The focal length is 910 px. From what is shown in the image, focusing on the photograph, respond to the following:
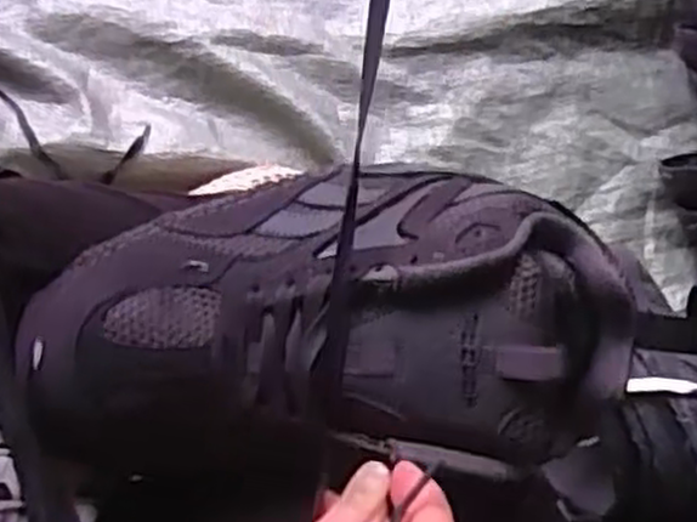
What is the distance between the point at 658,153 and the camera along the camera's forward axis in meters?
0.835

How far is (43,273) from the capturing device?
1.275ft

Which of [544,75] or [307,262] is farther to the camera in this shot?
[544,75]

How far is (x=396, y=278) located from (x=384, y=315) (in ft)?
0.054

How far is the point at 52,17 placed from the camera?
832 millimetres

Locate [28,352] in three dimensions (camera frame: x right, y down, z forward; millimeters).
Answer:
(-130, 37, 371)

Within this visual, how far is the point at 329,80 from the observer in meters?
0.824

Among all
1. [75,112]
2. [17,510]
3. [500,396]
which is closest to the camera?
[500,396]

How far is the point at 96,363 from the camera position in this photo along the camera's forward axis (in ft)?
1.130

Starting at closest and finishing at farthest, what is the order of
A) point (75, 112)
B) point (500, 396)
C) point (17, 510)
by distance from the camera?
1. point (500, 396)
2. point (17, 510)
3. point (75, 112)

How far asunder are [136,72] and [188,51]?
5.5cm

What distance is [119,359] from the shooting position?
13.59 inches

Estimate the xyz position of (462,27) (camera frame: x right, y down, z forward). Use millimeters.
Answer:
(106, -218, 840)

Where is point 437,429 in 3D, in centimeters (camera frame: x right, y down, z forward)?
(3.3, 6.3, 34.4)

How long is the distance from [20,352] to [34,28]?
549 mm

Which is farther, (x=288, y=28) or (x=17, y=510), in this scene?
(x=288, y=28)

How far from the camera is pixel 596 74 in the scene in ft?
2.755

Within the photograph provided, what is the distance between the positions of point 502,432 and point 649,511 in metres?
0.391

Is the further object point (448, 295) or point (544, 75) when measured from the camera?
point (544, 75)

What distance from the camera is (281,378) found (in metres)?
0.353

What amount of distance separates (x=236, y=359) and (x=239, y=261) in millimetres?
40

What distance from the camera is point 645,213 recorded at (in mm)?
831

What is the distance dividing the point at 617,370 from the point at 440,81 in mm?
505
